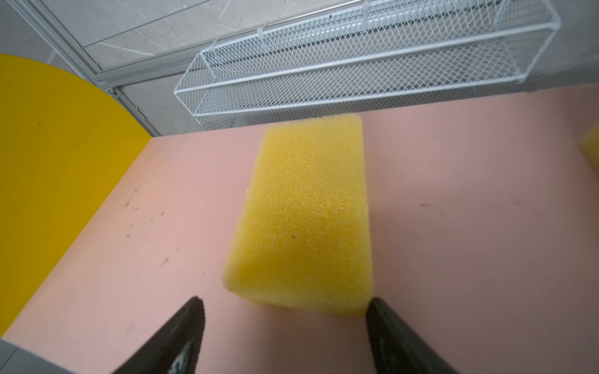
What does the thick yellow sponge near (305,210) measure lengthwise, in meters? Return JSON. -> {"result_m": 0.109}
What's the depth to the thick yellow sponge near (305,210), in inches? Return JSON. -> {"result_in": 4.3}
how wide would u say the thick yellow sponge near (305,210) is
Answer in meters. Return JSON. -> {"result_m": 0.067}
